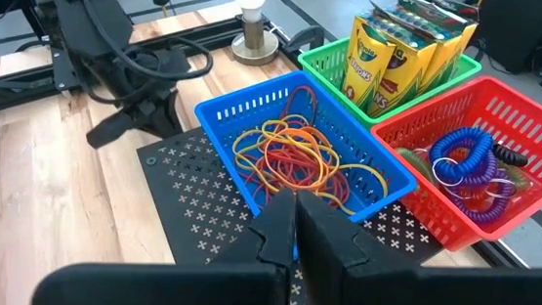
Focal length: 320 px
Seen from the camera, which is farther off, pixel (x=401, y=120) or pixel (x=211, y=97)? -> pixel (x=211, y=97)
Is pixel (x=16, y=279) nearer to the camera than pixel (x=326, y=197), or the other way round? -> pixel (x=326, y=197)
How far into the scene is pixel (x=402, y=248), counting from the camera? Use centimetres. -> 25.0
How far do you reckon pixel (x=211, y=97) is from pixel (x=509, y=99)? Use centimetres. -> 43.7
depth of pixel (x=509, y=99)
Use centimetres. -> 28.9
